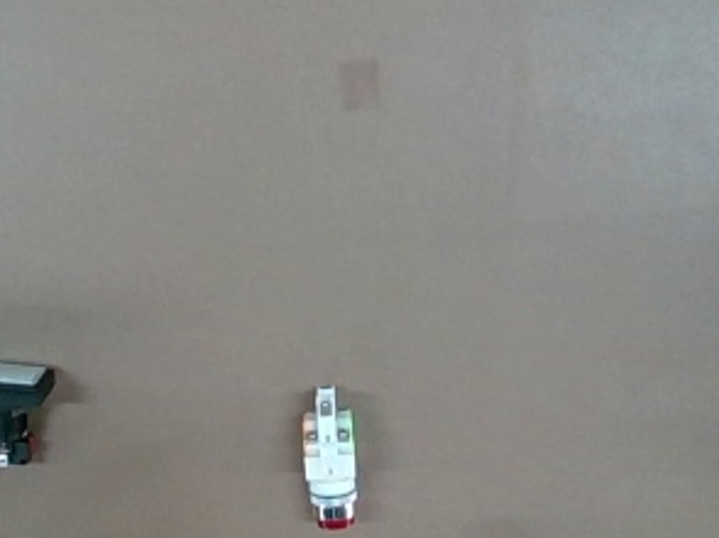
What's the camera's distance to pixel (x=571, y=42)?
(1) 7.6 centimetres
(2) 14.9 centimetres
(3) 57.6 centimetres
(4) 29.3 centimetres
(3) 57.6 centimetres

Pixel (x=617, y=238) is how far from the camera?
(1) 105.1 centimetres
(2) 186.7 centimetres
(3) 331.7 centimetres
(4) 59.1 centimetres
(4) 59.1 centimetres

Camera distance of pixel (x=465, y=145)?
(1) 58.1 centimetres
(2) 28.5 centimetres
(1) 58.1 centimetres

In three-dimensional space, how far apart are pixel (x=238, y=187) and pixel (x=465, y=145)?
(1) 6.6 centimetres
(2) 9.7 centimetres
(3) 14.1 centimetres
(3) 14.1 centimetres

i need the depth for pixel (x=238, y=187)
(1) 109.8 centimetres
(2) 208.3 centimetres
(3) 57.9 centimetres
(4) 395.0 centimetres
(3) 57.9 centimetres

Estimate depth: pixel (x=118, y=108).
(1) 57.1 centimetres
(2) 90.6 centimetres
(1) 57.1 centimetres

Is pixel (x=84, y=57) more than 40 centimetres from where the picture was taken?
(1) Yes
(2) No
(1) Yes

